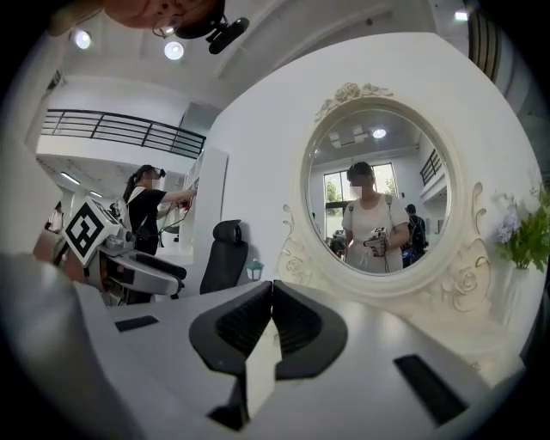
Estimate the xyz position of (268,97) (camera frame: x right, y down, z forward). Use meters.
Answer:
(-0.060, -1.017, 0.868)

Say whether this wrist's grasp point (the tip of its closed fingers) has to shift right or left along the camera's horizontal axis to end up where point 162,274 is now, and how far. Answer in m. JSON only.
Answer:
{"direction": "left", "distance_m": 0.138}

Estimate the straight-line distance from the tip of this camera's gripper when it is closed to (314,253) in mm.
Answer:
313

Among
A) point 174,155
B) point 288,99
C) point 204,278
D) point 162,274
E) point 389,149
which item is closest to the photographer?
point 162,274

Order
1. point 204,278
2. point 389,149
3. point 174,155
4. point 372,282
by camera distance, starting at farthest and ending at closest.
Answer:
point 174,155
point 204,278
point 389,149
point 372,282

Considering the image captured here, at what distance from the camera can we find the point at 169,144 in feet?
9.137

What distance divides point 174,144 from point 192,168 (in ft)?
8.671

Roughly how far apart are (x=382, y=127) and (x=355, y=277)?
1.587ft

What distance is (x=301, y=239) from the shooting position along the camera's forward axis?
0.429 m

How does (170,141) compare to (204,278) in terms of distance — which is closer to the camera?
(204,278)

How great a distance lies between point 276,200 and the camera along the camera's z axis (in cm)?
68.2

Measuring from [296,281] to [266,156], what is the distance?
72.0 cm

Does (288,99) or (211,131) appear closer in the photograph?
(288,99)

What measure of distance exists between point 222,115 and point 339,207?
3089mm

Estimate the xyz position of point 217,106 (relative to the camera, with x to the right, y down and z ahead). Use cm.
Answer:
(-214.6, -414.2, 371.0)

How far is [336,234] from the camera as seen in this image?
0.386 m

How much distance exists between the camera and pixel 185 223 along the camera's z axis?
1.511 meters

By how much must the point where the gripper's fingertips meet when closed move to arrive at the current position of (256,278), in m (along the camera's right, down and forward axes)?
(-0.069, 0.192, 0.378)

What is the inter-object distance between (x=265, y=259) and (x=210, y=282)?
45.6cm

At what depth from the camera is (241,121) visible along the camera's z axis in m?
1.259

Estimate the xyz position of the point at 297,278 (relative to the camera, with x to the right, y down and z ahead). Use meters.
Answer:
(0.077, 0.214, 0.424)

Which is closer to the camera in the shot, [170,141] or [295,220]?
[295,220]

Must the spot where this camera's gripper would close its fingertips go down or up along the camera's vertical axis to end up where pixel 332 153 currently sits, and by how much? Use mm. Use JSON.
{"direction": "up", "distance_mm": 289}

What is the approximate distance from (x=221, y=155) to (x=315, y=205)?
1.258 metres

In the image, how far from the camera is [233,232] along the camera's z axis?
0.743 m

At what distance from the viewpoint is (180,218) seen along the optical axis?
1592 millimetres

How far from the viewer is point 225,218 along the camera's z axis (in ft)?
3.724
